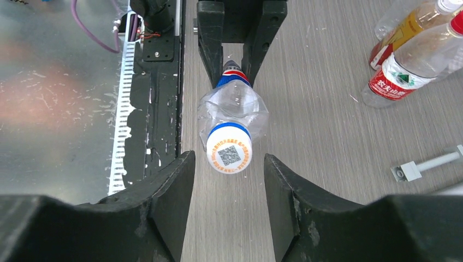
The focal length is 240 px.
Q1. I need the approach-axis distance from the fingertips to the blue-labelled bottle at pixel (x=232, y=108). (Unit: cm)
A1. Approximately 6.1 centimeters.

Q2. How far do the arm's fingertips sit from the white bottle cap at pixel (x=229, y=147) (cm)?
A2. Around 0.7 centimeters, I'd say.

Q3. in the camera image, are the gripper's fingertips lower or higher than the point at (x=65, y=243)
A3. In the camera image, the gripper's fingertips appear higher than the point at (x=65, y=243).

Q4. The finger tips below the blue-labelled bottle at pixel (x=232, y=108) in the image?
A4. Yes.

